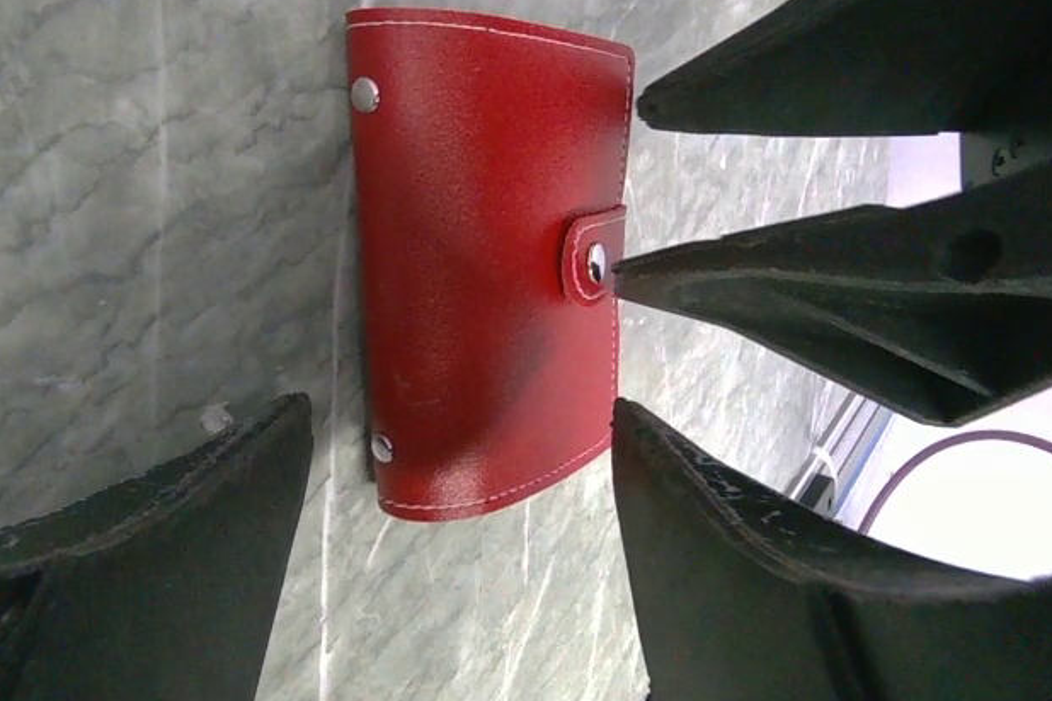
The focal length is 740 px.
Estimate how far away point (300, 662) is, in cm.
16.5
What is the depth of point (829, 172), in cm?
39.3
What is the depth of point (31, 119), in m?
0.108
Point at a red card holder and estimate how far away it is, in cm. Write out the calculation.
Pixel: (491, 97)
Edges: (490, 16), (490, 511)
Span in pixels = 511 - 16 = 495 px
True span ≈ 10.4 cm
Distance from the camera = focal length · true span / span in pixels = 740 · 10.4 / 495 = 15.5 cm
